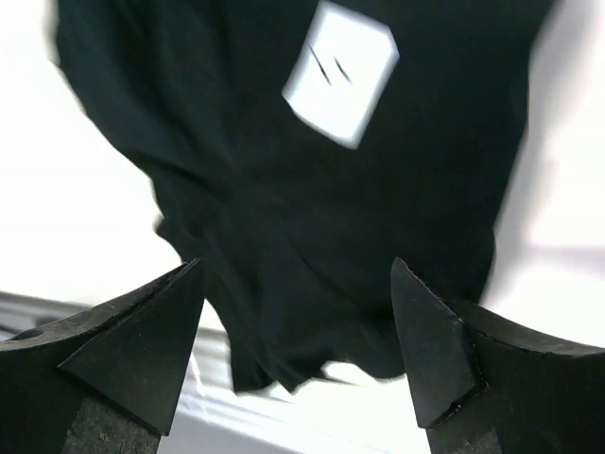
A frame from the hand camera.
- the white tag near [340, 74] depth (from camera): 19.2 centimeters
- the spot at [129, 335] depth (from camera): 8.9 centimeters
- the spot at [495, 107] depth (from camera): 16.6 centimeters
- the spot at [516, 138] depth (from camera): 16.7 centimeters
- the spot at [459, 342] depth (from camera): 8.0 centimeters
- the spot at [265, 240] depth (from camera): 25.3 centimeters
